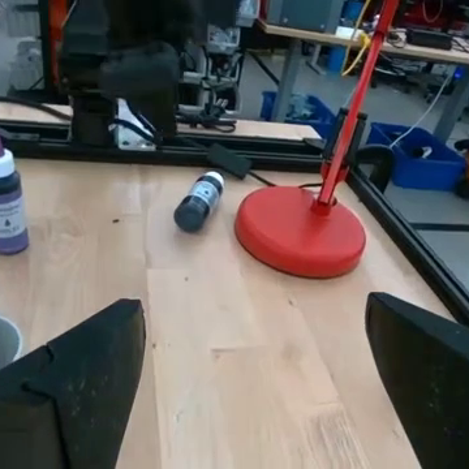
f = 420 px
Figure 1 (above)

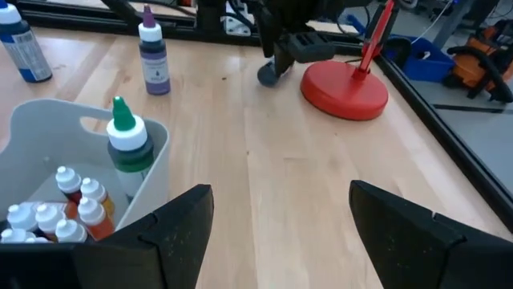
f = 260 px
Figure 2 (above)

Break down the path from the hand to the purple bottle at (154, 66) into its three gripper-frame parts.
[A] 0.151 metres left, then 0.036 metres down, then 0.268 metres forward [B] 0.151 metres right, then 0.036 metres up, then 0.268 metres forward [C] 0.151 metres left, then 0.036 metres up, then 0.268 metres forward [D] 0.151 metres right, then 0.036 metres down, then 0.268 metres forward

C

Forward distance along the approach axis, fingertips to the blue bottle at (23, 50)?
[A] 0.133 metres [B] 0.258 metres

B

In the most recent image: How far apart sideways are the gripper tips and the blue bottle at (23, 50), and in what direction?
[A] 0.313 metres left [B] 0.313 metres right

A

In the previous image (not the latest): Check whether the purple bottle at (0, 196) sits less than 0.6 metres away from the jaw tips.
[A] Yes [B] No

A

